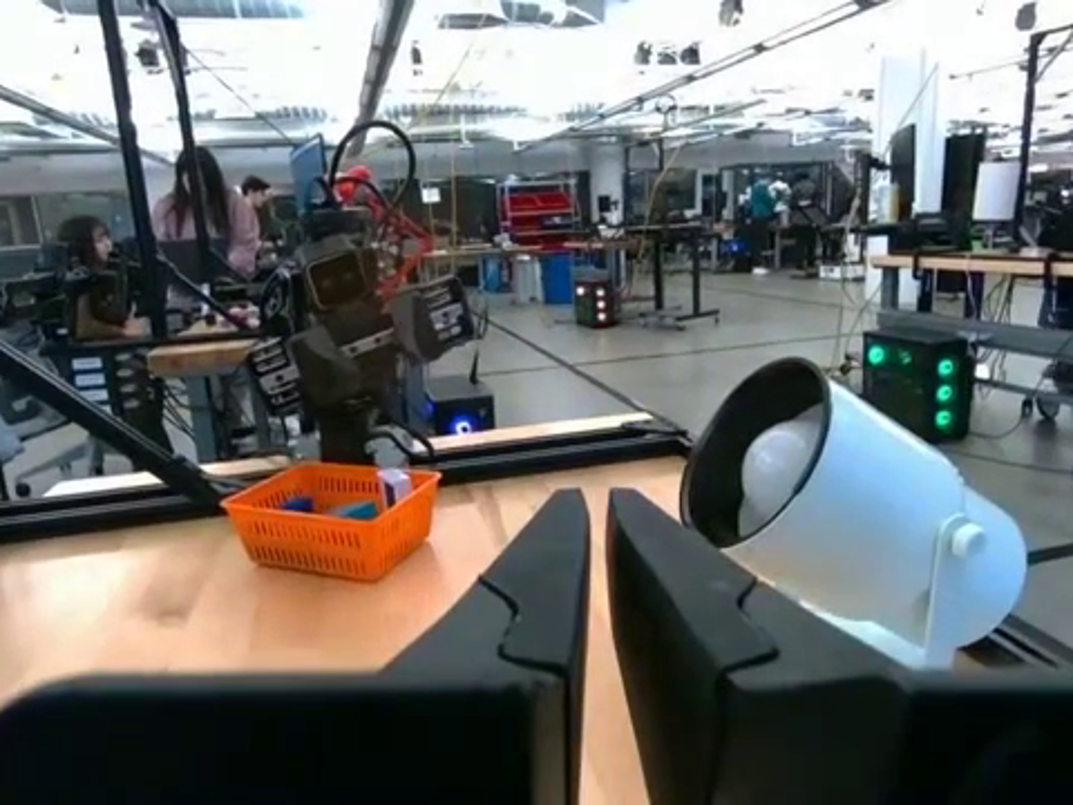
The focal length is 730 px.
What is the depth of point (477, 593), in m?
0.072
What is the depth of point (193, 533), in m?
0.678
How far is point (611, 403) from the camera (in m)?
4.036
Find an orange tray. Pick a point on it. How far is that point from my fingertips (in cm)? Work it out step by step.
Where the fingertips would meet: at (603, 520), depth ~ 10.9 cm
Orange tray: at (296, 540), depth ~ 57.3 cm
Ahead = object depth - fingertip depth = 57.3 - 10.9 = 46.4 cm
Right of the fingertips ~ -19.8 cm
Down from the fingertips ~ 9.5 cm
Straight-line distance = sqrt(ahead**2 + right**2 + down**2) = sqrt(46.4**2 + (-19.8)**2 + 9.5**2) = 51.3 cm
